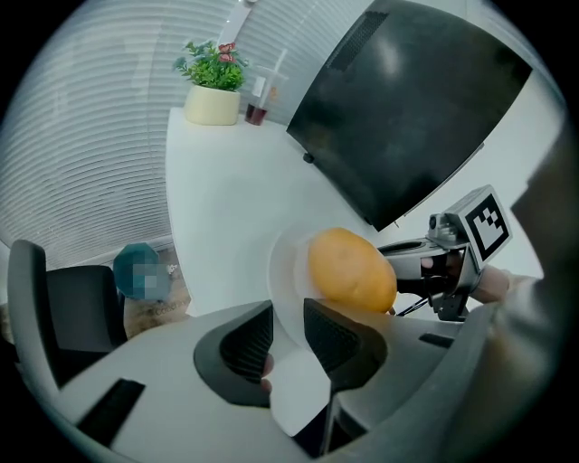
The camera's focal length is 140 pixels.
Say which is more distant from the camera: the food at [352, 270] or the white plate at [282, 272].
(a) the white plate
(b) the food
(a) the white plate
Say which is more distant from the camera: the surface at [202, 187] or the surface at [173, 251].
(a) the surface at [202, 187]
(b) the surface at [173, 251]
(b) the surface at [173, 251]
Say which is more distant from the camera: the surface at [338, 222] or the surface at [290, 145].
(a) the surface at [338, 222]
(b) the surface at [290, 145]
(b) the surface at [290, 145]
